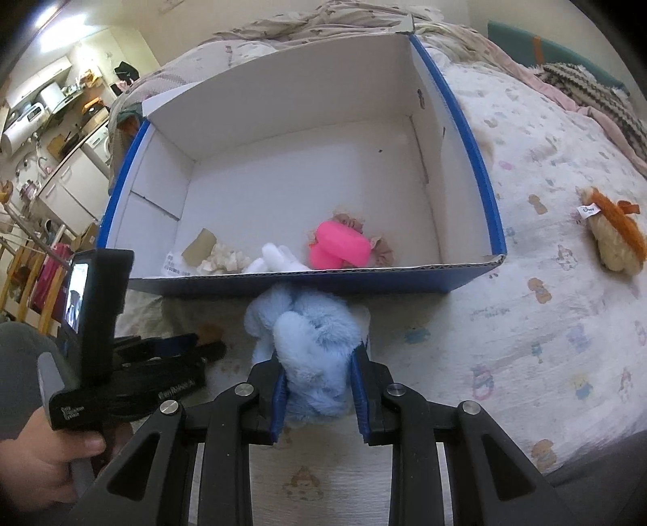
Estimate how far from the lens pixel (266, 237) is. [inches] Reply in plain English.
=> The camera is separated from pixel (266, 237) by 10 inches.
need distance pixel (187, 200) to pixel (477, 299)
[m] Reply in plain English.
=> Between pixel (187, 200) and pixel (477, 299), the distance is 0.38 meters.
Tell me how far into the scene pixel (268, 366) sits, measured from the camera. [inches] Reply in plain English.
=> Pixel (268, 366) sits 4 inches from the camera.
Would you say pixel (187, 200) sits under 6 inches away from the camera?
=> no
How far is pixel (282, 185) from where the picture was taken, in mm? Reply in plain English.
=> The distance between the lens and pixel (282, 185) is 269 millimeters.
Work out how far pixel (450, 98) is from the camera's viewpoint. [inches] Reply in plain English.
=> Looking through the camera, pixel (450, 98) is about 4 inches away.
